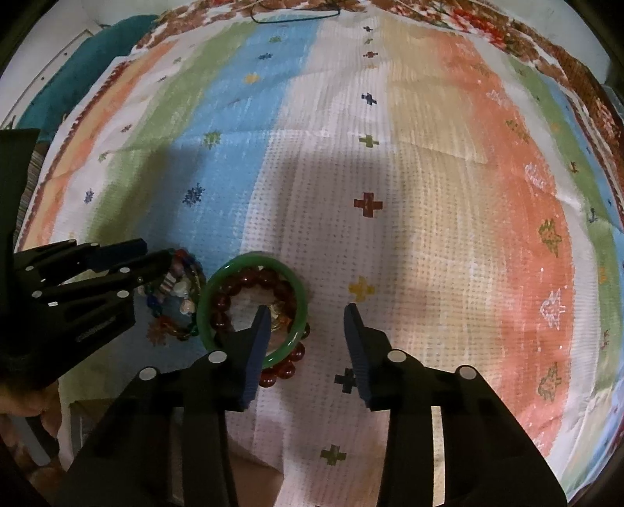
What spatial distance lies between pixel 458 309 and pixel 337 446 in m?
0.119

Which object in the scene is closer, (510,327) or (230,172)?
(510,327)

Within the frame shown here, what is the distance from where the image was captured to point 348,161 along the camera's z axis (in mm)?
171

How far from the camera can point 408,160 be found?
0.546 feet

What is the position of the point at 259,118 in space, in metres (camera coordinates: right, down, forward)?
(-0.049, -0.127, 0.195)

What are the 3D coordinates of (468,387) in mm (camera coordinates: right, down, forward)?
(50, 42, 56)

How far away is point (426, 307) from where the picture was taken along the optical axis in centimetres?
13.6

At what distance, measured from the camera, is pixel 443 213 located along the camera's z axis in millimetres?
152

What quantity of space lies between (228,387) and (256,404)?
0.281 ft

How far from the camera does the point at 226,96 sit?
217 mm

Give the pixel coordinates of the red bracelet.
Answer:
(281, 370)

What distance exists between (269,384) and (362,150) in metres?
0.179

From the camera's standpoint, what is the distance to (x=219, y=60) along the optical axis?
0.251 m

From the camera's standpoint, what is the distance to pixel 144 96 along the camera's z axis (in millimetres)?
251

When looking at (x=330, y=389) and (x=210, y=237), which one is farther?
(x=210, y=237)

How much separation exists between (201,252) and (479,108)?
0.322 meters

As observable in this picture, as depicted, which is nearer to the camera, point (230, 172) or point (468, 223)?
point (468, 223)

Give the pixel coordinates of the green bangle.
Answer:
(242, 268)

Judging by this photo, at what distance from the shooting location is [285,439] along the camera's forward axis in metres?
0.120
